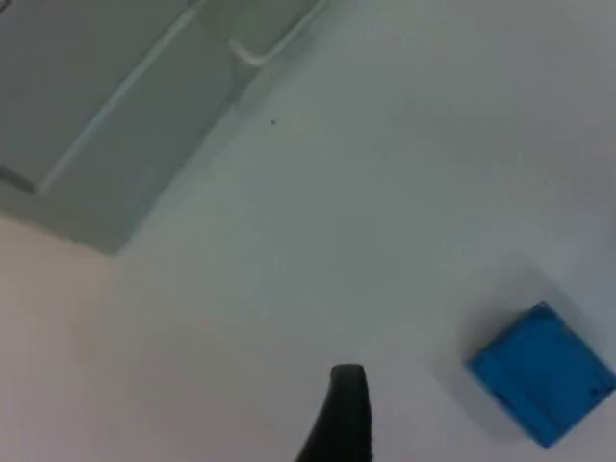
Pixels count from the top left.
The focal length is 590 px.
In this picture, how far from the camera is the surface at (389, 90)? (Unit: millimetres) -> 379
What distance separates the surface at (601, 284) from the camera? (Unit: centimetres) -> 32.9
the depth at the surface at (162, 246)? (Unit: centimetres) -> 38.4
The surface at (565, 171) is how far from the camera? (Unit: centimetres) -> 34.7
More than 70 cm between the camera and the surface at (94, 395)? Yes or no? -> no
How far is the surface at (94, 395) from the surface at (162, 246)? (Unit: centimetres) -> 10.2
